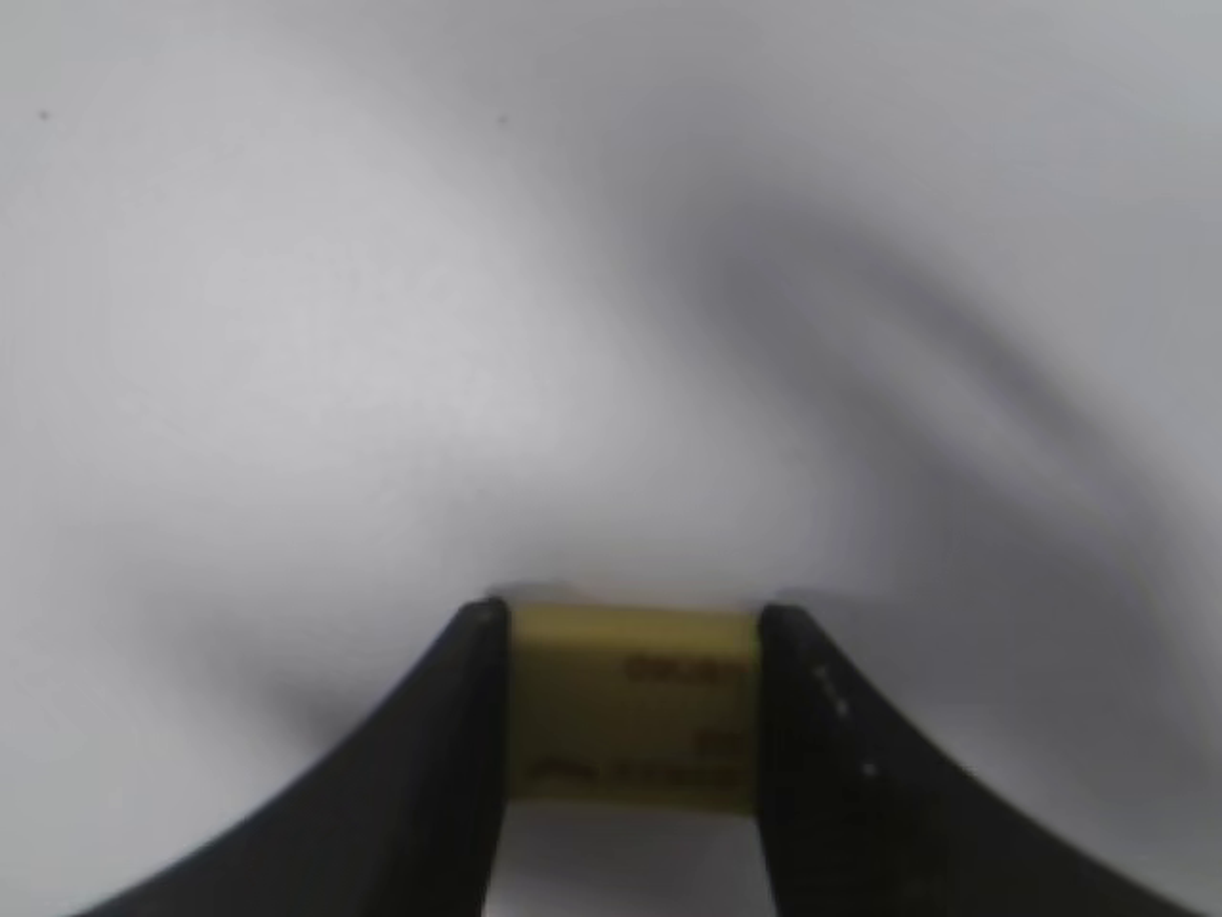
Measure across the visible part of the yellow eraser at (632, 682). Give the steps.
Actual size ≈ 2.3 cm
Opposite edges: (626, 803), (636, 606)
Size in the image = √((636 - 626)² + (803 - 606)²) = 197 px
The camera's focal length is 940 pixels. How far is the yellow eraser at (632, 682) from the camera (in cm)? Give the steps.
Depth = focal length · actual size / size in the image = 940 · 2.3 / 197 = 11.0 cm
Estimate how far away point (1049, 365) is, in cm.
11.2
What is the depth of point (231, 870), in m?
0.07
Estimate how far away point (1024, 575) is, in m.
0.12
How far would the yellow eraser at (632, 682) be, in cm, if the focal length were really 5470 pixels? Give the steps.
Depth = focal length · actual size / size in the image = 5470 · 2.3 / 197 = 63.9 cm
